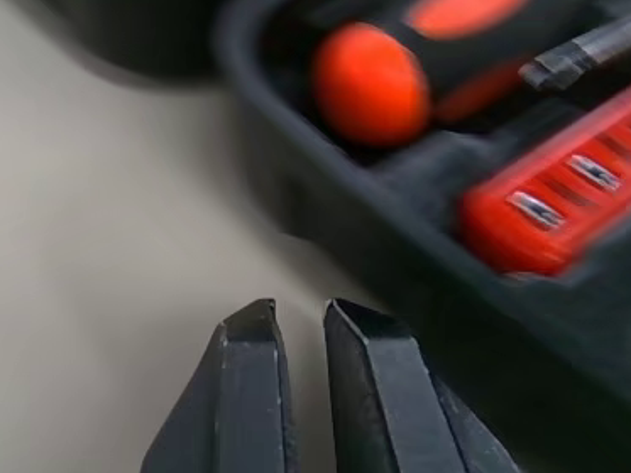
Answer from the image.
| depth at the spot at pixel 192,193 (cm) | 12.8 |
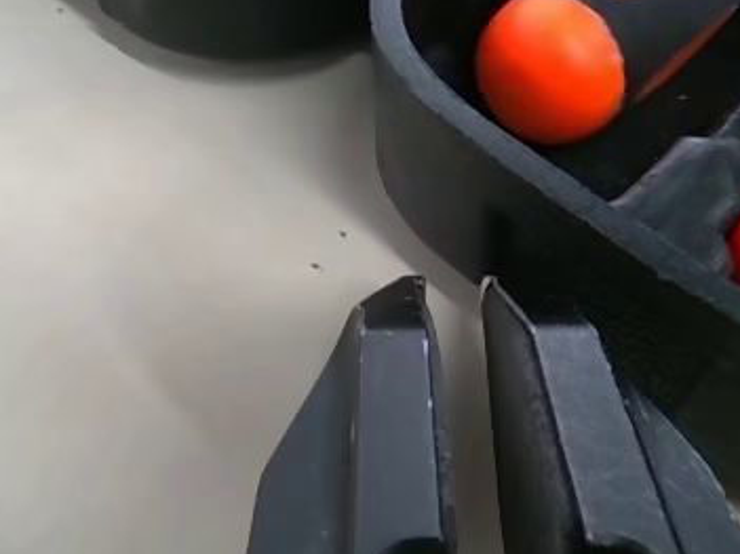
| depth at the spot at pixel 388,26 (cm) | 10.0 |
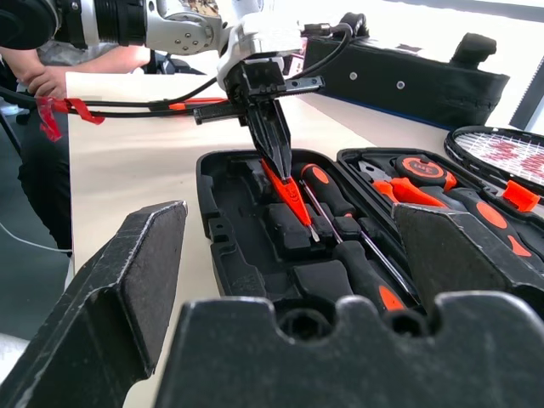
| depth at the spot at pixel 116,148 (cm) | 38.7 |
